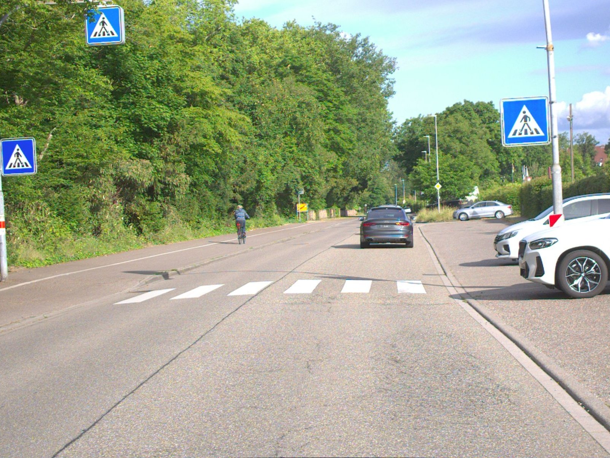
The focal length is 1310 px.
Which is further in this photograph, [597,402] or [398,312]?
[398,312]

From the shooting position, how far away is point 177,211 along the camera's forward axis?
2420 inches

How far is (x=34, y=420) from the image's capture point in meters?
10.2

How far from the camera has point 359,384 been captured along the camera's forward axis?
37.8ft

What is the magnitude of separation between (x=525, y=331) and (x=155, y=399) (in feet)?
20.7

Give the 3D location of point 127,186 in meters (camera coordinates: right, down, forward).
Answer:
(-7.23, -1.74, 53.37)

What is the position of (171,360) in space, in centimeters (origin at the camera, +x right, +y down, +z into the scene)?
(-141, 138, 1386)

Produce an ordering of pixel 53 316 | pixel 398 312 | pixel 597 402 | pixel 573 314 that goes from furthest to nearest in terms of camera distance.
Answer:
pixel 53 316 → pixel 398 312 → pixel 573 314 → pixel 597 402

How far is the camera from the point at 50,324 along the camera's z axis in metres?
20.4

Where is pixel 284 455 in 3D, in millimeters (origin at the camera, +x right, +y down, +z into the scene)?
(-134, 1446, 8430)

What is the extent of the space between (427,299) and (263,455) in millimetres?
14386

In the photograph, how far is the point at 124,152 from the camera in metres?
47.6

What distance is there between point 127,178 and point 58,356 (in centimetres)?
3773

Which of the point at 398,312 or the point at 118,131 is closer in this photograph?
the point at 398,312

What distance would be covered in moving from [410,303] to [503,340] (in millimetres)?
6330

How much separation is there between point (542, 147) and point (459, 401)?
12.1m

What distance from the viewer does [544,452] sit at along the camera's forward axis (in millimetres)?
8334

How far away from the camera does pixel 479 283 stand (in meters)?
26.6

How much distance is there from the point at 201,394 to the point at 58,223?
104 feet

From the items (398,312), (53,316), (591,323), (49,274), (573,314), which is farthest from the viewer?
(49,274)

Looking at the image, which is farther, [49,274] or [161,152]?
[161,152]

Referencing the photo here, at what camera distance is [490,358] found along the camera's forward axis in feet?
43.7

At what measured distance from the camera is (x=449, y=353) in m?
13.9
